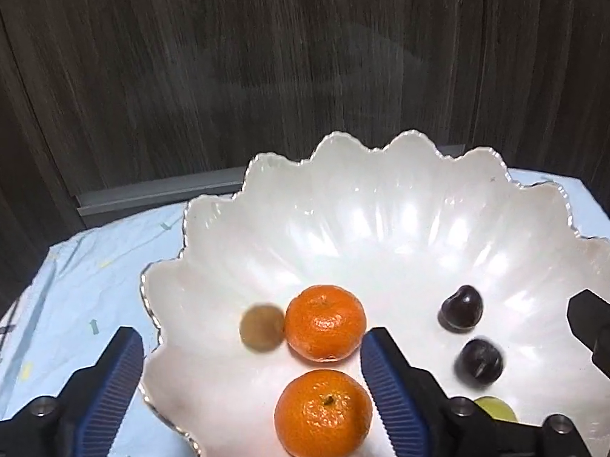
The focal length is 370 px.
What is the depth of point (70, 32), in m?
0.348
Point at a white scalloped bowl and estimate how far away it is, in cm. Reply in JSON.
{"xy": [408, 223], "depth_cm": 26.6}
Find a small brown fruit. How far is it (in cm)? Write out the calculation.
Pixel: (262, 327)
Opposite edges: (260, 352), (262, 303)
Apparent size = sqrt((262 - 260)**2 + (352 - 303)**2) = 49 px
Physical size ~ 2.9 cm
Depth = focal length * physical size / apparent size = 370 * 2.9 / 49 = 21.9 cm
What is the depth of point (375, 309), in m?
0.233
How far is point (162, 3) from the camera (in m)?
0.341
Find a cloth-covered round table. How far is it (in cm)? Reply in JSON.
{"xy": [73, 297], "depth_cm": 27.5}
